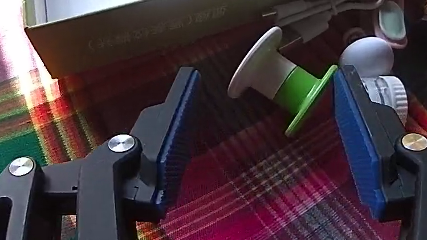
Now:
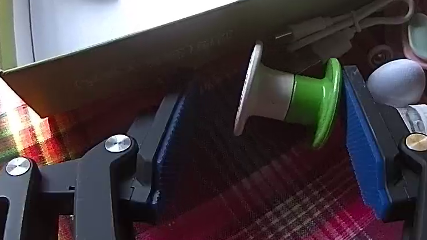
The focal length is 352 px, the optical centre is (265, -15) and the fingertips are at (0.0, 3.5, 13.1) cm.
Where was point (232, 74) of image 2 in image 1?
[224, 48]
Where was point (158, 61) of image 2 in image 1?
[161, 28]
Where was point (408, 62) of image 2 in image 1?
[377, 40]
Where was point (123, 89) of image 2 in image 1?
[128, 54]
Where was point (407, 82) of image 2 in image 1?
[376, 56]
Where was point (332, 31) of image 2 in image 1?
[312, 13]
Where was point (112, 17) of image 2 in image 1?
out of view
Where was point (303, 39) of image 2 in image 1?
[286, 18]
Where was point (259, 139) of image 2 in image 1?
[246, 101]
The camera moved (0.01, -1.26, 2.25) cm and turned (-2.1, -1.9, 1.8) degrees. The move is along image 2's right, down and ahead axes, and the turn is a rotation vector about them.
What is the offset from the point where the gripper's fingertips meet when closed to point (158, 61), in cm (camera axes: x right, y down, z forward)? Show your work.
In image 1: (161, 28)
Lens distortion: small
Without the rotation = (161, 28) rotated by (2.1, 1.9, -1.8) degrees = (175, 18)
Disparity in y = 18 − 61 = -43 px
Pixels from centre = 18 − (-15) = 33 px
Depth = (focal length × move down − pixels from centre × move ahead) / disparity = (352 × (-1.26) − 33 × 2.25) / (-43) = (-443.52 − 74.25) / (-43) = -517.77 / (-43) = 12.0 cm
Right of the camera ≈ -3.8 cm
Down from the camera ≈ 2.7 cm
From the fingertips = (right, down, depth) − fingertips = (-3.8, 2.7, 12.0) − (0.0, 3.5, 13.1) = (-3.8, -0.8, -1.1) cm
Between the fingers? maybe
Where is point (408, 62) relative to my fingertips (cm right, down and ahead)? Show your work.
In image 1: (377, 40)
Lens distortion: too large to triangulate
Estimated depth ≈ 12.4 cm
Right of the camera ≈ 5.4 cm
Down from the camera ≈ 2.9 cm
From the fingertips = (right, down, depth) − fingertips = (5.4, 2.9, 12.4) − (0.0, 3.5, 13.1) = (5.4, -0.6, -0.7) cm
Between the fingers? no
